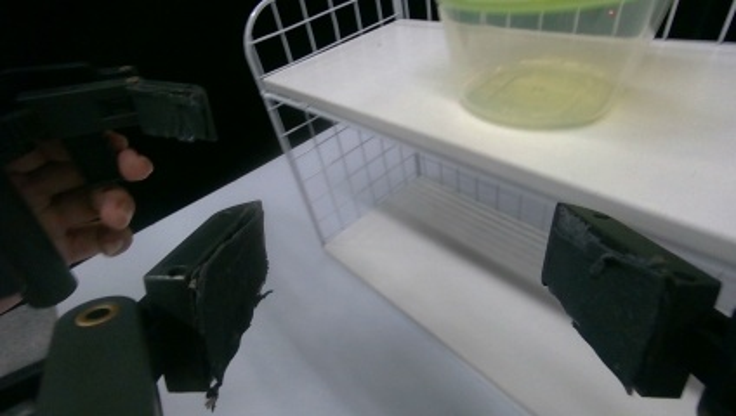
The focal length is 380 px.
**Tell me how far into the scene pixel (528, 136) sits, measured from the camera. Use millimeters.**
166 mm

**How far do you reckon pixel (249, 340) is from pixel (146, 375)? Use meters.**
0.322 m

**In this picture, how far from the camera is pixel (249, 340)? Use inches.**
13.7 in

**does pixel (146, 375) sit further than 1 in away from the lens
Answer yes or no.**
yes

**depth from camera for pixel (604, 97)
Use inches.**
6.2 in

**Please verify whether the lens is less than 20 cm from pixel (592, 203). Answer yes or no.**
yes

